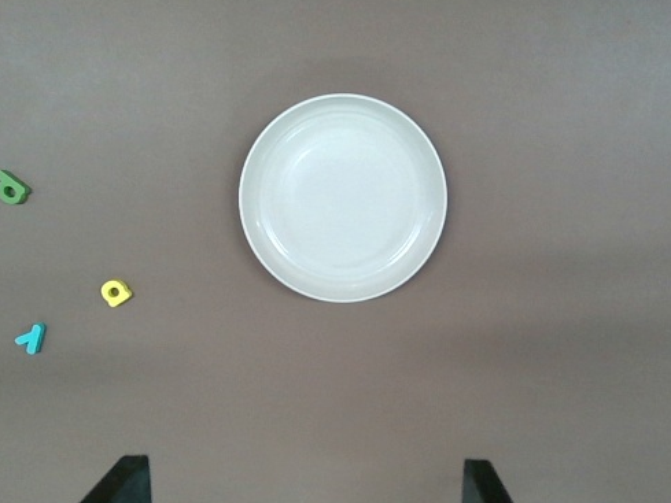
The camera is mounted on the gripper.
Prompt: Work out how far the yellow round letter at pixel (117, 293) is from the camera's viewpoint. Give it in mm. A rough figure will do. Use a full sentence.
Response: The z-distance from the camera to the yellow round letter at pixel (117, 293) is 555 mm.

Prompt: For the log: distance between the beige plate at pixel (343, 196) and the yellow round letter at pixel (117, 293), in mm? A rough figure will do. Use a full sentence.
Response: The distance separating the beige plate at pixel (343, 196) and the yellow round letter at pixel (117, 293) is roughly 257 mm.

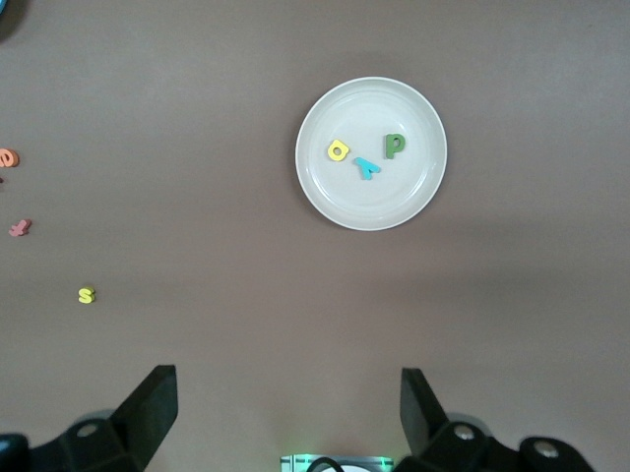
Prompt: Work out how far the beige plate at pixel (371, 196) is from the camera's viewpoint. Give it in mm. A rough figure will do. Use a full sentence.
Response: The z-distance from the camera to the beige plate at pixel (371, 196) is 533 mm.

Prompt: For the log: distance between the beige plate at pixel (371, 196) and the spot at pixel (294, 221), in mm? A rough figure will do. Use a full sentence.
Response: The distance separating the beige plate at pixel (371, 196) and the spot at pixel (294, 221) is roughly 115 mm.

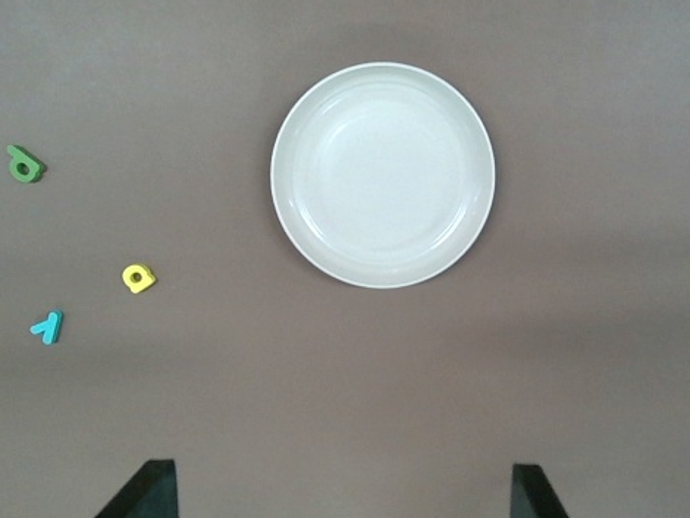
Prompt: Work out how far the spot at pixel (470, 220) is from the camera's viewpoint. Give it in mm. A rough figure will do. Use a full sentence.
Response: The z-distance from the camera to the spot at pixel (470, 220) is 514 mm.

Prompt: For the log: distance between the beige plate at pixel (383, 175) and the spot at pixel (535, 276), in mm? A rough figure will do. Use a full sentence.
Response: The distance separating the beige plate at pixel (383, 175) and the spot at pixel (535, 276) is roughly 176 mm.

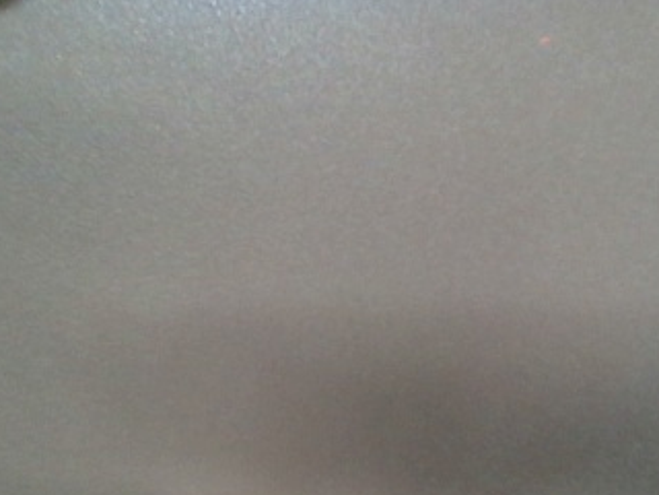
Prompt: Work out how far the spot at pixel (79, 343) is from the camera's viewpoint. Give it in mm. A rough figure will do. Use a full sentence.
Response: The z-distance from the camera to the spot at pixel (79, 343) is 151 mm.

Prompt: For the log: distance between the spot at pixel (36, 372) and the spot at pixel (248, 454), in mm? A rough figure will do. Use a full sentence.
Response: The distance separating the spot at pixel (36, 372) and the spot at pixel (248, 454) is roughly 44 mm.

